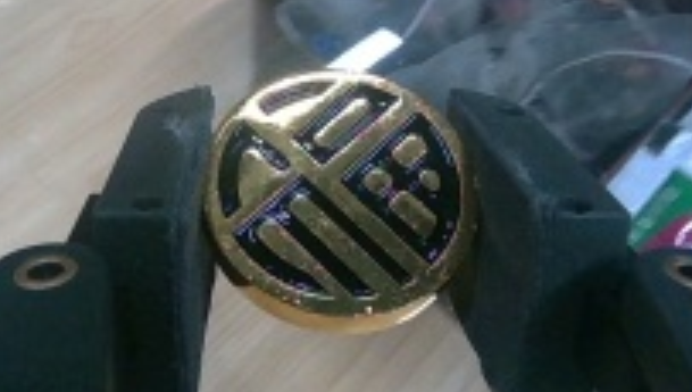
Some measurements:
- dist the tea bags seen at (489, 15) to point (656, 90)?
- Approximately 2.1 inches
- how far away is the tea bags seen at (489, 15) from the camera in this shot
- Approximately 9.2 inches
- For point (373, 390) and point (577, 178), which is farther from the camera?
- Point (373, 390)
- Estimate the camera's range to point (451, 5).
- Approximately 9.0 inches
- Find the real distance, not the image one, between point (271, 144) and point (373, 390).
- Approximately 5.8 inches
- Does the camera see point (165, 298) at a greater distance than point (271, 144)?
- No
- Give me the depth of point (472, 182).
- Approximately 3.7 inches
